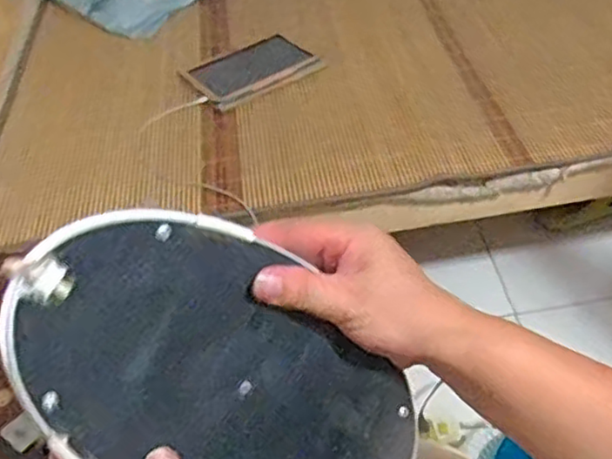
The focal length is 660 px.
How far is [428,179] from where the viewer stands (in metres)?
1.005

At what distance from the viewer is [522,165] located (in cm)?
101.9

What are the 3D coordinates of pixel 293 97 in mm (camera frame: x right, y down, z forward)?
(-20, -243, 1224)

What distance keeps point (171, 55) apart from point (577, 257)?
0.944 meters

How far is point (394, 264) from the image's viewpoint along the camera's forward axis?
1.192 ft

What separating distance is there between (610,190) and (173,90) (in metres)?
0.806

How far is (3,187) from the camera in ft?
3.700

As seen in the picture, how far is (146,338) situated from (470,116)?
2.926ft

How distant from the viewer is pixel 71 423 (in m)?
0.325

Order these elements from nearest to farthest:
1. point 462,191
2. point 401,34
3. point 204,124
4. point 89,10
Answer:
1. point 462,191
2. point 204,124
3. point 401,34
4. point 89,10

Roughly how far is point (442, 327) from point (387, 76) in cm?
95.3

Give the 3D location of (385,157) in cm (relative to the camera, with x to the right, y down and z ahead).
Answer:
(13.1, -11.9, 108.0)

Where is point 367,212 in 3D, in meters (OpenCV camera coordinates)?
(0.102, -0.029, 1.083)

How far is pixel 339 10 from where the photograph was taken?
1436mm

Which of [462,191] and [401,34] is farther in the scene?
[401,34]

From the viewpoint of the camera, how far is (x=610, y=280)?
135.1cm

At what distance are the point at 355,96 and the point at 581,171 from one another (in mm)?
424

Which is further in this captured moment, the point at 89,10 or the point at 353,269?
the point at 89,10

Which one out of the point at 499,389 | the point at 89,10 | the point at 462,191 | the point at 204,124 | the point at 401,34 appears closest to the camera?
the point at 499,389

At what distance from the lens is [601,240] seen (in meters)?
1.386

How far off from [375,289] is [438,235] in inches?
41.61

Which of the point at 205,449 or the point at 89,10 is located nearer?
the point at 205,449

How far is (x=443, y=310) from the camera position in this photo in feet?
1.190
